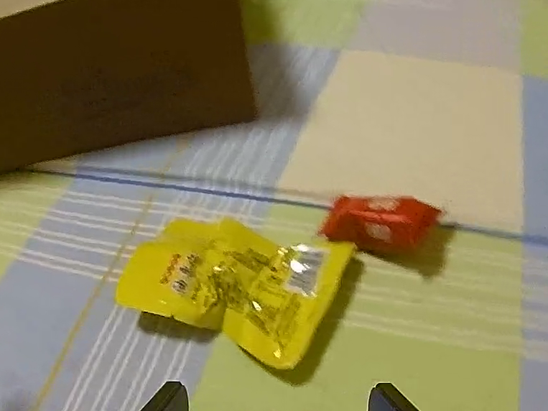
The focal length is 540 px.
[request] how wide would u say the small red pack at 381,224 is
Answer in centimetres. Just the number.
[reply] 2.8
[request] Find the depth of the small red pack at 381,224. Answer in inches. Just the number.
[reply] 10.4
